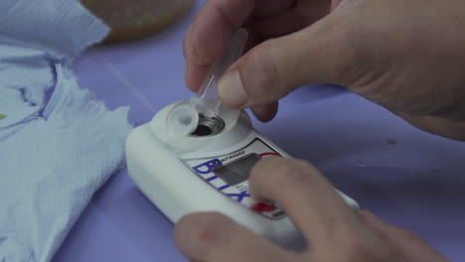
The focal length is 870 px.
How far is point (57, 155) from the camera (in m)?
0.395
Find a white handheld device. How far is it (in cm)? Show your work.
Position in the image: (208, 162)
Edges: (154, 118), (303, 243)
Span in pixels = sqrt((303 - 154)**2 + (243 - 118)**2) = 194 px
Real span ~ 8.1 cm
Depth = focal length * real span / span in pixels = 870 * 8.1 / 194 = 36.3 cm
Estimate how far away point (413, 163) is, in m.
0.413
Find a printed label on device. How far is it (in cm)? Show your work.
Position in the image: (236, 175)
Edges: (184, 159), (284, 212)
Span in pixels = sqrt((284 - 184)**2 + (212 - 159)**2) = 113 px
Real span ~ 4.7 cm
Depth = focal length * real span / span in pixels = 870 * 4.7 / 113 = 36.2 cm
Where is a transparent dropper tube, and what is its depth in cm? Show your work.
Position in the image: (207, 90)
Edges: (178, 134), (246, 31)
Span in pixels = sqrt((246 - 178)**2 + (134 - 31)**2) = 123 px
Real span ~ 5.6 cm
Depth = focal length * real span / span in pixels = 870 * 5.6 / 123 = 39.6 cm
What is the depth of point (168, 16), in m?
0.517
